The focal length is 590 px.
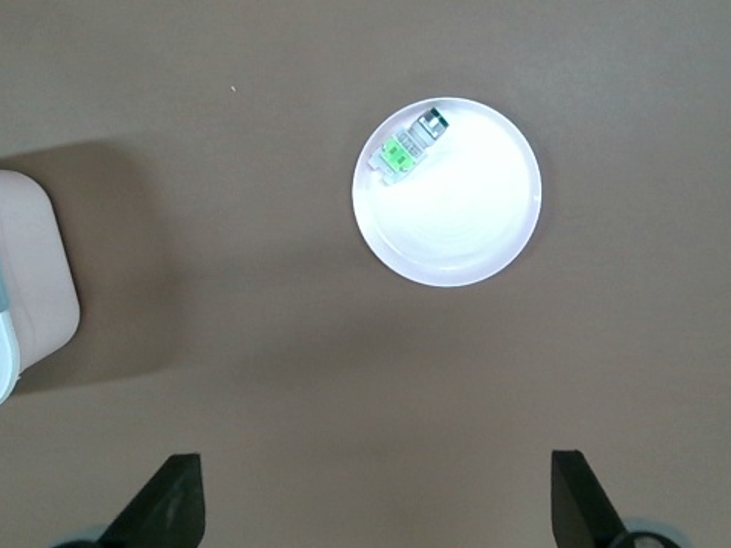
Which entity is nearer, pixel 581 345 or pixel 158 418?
pixel 581 345

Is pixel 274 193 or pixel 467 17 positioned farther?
pixel 274 193

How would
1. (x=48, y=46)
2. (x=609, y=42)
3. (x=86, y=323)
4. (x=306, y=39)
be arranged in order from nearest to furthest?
(x=609, y=42)
(x=306, y=39)
(x=48, y=46)
(x=86, y=323)

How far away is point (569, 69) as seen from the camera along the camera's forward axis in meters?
0.546

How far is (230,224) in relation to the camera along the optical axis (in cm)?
63.1

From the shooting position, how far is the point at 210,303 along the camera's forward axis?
65.3 centimetres

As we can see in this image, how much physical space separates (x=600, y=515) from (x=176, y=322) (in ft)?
1.978

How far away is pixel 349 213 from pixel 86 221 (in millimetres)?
285

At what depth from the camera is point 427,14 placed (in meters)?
0.557

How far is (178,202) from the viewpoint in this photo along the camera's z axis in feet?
2.084

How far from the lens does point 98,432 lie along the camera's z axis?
705mm

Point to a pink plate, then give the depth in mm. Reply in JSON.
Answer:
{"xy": [459, 222], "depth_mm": 589}

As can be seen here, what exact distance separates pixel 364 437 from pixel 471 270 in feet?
0.720

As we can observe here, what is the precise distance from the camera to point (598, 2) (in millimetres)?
530

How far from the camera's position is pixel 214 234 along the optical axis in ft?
2.088

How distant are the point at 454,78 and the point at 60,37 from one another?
15.98 inches

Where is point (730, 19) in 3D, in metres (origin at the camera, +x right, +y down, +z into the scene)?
(0.342, -0.239, 0.514)

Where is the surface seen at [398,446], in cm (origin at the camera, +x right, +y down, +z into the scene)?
(3.7, 18.6, 65.1)
